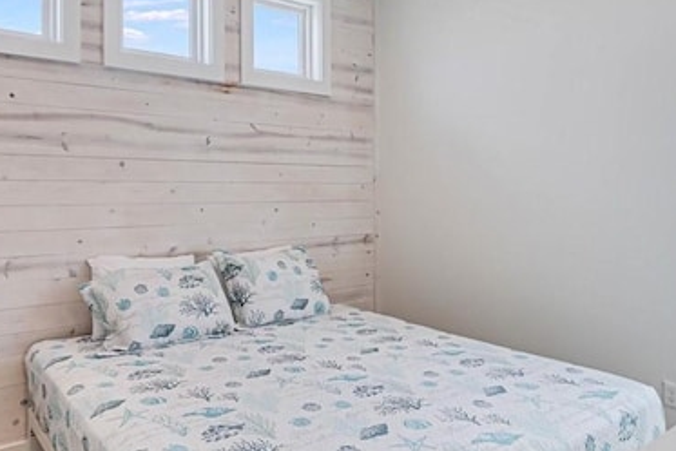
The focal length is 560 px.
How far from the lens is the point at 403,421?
5.88 ft

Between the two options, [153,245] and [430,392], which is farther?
[153,245]

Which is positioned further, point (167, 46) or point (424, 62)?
point (424, 62)

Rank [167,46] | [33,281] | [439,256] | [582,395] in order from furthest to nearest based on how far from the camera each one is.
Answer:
[439,256] > [167,46] > [33,281] > [582,395]

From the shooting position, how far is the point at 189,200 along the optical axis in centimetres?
305

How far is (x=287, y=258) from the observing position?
324 cm

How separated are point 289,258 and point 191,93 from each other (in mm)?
1084

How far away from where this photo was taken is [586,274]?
3031mm

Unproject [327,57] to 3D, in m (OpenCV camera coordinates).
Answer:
(-0.08, -1.12, 3.69)

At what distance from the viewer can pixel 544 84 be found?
124 inches

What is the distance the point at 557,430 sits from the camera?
1786mm

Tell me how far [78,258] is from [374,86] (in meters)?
2.35

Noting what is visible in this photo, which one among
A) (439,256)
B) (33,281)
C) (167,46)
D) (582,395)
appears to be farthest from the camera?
(439,256)

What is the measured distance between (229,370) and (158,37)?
1850mm

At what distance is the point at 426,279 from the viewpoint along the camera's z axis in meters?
3.77

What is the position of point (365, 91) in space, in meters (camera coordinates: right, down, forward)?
(0.17, -0.95, 3.96)

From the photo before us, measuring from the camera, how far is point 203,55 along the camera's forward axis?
10.1 feet

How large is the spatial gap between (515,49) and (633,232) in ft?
3.77

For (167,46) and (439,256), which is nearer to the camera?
(167,46)

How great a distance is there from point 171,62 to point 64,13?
23.1 inches

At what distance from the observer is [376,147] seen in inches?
159

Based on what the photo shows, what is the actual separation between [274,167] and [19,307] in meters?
1.63

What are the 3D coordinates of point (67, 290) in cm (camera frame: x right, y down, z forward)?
(-131, 32, 262)
